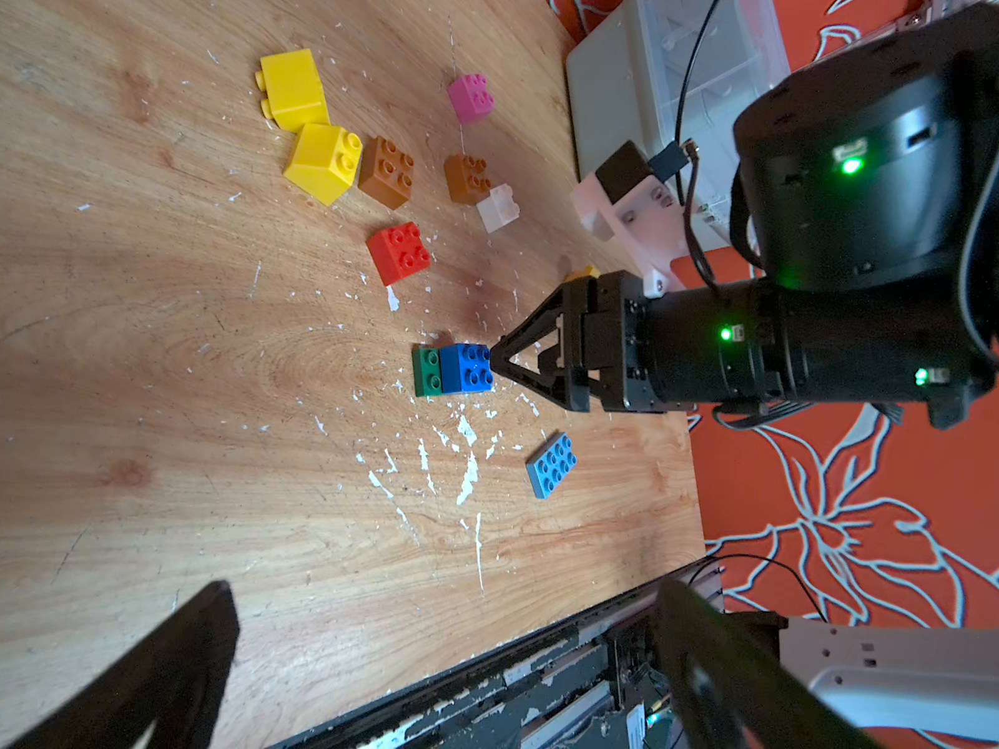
[request] How far is the pink brick at (469, 95) beyond where the jaws currently end, along the gripper axis? In inches, please.
[reply] 14.6 inches
[request] Estimate how much forward motion is left before the fingertips draw level with the blue brick at (549, 466). In inches, please.
[reply] 9.4 inches
[request] Gripper needs to go left or right to reach the pink brick at (469, 95)?
[reply] right
[request] Tell me the sideways offset of the blue brick at (549, 466) relative to the end effector. In inches, please.
[reply] 3.9 inches right
[request] Along the gripper's own up/down axis, how far is the pink brick at (469, 95) from the gripper's pointing line? In inches, please.
[reply] 4.7 inches up
